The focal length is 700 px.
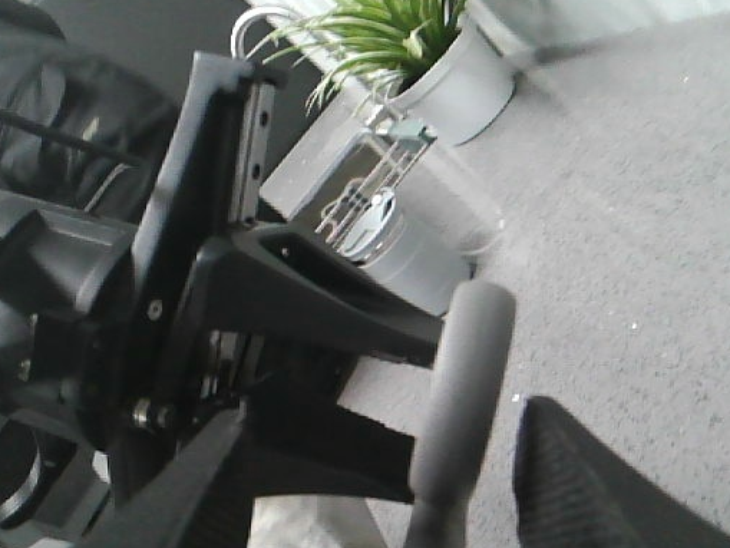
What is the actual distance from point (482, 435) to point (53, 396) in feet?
0.509

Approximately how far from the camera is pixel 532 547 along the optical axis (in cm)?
10.6

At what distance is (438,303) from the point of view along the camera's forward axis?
2.541ft

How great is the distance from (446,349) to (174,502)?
48 millimetres

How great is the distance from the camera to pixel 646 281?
1.819 ft

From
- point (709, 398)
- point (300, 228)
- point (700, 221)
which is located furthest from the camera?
point (700, 221)

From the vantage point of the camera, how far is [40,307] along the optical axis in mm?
196

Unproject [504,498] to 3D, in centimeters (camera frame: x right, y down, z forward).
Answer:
(10.3, 16.7, 52.4)

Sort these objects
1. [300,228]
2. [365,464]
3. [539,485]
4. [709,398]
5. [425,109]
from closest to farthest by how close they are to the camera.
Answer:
[539,485], [365,464], [300,228], [709,398], [425,109]

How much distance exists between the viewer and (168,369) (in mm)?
197

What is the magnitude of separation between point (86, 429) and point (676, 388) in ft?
1.254

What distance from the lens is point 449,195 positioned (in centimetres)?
101.7

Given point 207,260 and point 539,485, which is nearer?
point 539,485

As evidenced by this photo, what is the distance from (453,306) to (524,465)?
2.7 centimetres

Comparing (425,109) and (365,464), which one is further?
(425,109)

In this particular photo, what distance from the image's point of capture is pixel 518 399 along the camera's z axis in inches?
23.05

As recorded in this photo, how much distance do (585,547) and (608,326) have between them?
502mm

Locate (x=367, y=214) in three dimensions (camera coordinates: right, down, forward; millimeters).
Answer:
(3, -67, 789)

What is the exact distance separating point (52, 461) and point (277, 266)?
340mm

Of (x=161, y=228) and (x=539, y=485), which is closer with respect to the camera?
(x=539, y=485)

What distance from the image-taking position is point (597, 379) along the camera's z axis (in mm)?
526

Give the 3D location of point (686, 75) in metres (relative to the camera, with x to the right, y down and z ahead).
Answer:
(0.333, -0.206, 0.721)

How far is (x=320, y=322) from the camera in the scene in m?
0.183
